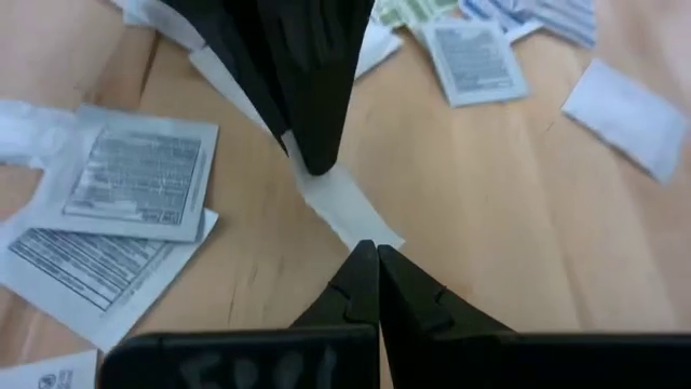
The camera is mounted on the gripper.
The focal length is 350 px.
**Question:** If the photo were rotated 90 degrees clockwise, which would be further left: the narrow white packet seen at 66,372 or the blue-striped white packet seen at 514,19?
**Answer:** the narrow white packet

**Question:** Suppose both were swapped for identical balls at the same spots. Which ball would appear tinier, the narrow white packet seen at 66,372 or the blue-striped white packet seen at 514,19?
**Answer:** the blue-striped white packet

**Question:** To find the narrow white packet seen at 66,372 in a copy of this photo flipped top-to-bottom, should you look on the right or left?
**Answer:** left

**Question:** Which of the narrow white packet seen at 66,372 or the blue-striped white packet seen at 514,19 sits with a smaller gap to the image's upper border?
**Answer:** the blue-striped white packet

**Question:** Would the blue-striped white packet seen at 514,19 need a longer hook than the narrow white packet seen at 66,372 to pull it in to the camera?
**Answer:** yes

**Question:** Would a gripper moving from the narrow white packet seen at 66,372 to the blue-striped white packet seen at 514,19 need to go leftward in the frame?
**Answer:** no

